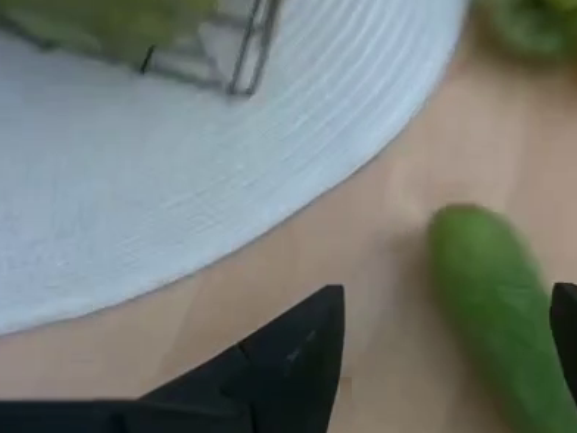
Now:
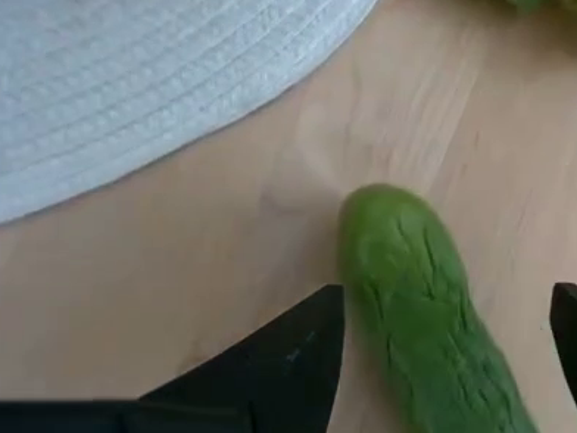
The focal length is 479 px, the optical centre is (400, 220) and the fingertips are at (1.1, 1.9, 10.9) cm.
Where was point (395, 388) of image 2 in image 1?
[491, 370]
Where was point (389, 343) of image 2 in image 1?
[481, 332]
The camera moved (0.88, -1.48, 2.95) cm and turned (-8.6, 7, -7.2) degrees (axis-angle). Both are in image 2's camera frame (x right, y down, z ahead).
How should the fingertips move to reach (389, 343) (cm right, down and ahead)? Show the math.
In image 1: (481, 332)
Lens distortion: small
Without the rotation = (481, 332) rotated by (8.6, -7, 7.2) degrees = (411, 263)
Shift in y = 263 - 343 = -80 px
Pixels from centre = 263 - 220 = 43 px
Depth = (focal length * move down - pixels from centre * move ahead) / shift = (479 * (-1.48) - 43 * 2.95) / (-80) = (-708.92 - 126.85) / (-80) = -835.77 / (-80) = 10.4 cm
Right of the camera = (x - centre x) * depth / focal length = (389 - 400) * 10.4 / 479 = -0.2 cm
Down from the camera = (y - centre y) * depth / focal length = (343 - 220) * 10.4 / 479 = 2.7 cm
Offset = (right, down, depth) - fingertips = (-0.2, 2.7, 10.4) - (1.1, 1.9, 10.9) = (-1.3, 0.8, -0.5) cm
Between the fingers? yes
